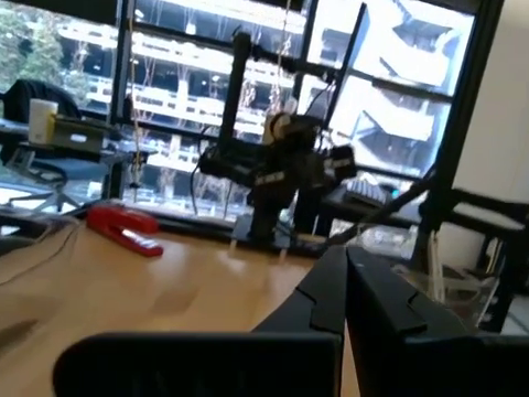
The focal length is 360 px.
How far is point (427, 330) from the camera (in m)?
0.06
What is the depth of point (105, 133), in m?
1.87
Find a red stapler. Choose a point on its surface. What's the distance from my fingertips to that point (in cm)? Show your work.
Where the fingertips would meet: pixel (347, 264), depth: about 11.0 cm
Red stapler: pixel (114, 220), depth: about 65.8 cm
Ahead = object depth - fingertip depth = 65.8 - 11.0 = 54.8 cm
Right of the fingertips: about -38.0 cm
Down from the fingertips: about 1.4 cm
Distance = sqrt(ahead^2 + right^2 + down^2) = sqrt(54.8^2 + (-38.0)^2 + 1.4^2) = 66.7 cm
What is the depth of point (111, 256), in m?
0.60
